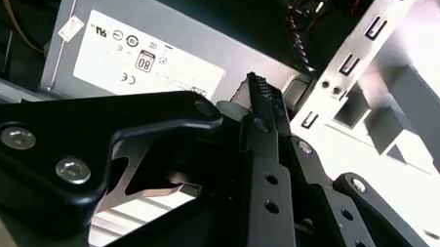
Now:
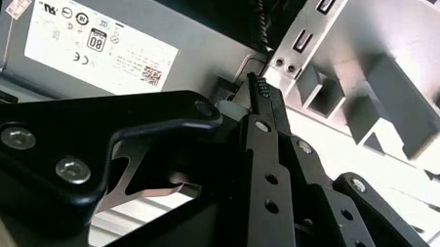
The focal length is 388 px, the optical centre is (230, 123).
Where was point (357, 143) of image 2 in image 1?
[380, 153]
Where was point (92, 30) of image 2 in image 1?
[141, 52]
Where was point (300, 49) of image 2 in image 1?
[346, 72]
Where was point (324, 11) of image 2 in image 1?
[372, 36]
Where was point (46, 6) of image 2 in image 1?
[97, 29]
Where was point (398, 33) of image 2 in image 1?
[420, 46]
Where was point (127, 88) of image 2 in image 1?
hidden
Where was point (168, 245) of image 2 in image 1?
on the gripper
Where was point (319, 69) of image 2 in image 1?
hidden
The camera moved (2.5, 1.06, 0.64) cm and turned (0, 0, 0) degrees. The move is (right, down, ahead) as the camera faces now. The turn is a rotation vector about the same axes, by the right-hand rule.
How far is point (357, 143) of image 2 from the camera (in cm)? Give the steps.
In image 1: (380, 153)
Lens distortion: small
Corrected for the turn = (380, 153) rotated by (0, 0, 0) degrees = (380, 153)
Parallax in x = 380 - 357 = 23 px
Pixels from centre = 380 - 230 = 150 px
Depth = (focal length × move right - pixels from centre × move ahead) / parallax = (388 × 2.5 - 150 × 0.64) / 23 = (970 - 96) / 23 = 874 / 23 = 38.0 cm
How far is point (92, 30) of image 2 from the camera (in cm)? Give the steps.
In image 1: (141, 52)
Lens distortion: small
Corrected for the turn = (141, 52) rotated by (0, 0, 0) degrees = (141, 52)
Parallax in x = 141 - 92 = 49 px
Pixels from centre = 141 - 230 = -89 px
Depth = (focal length × move right - pixels from centre × move ahead) / parallax = (388 × 2.5 - (-89) × 0.64) / 49 = (970 - (-56.96)) / 49 = 1026.96 / 49 = 21.0 cm
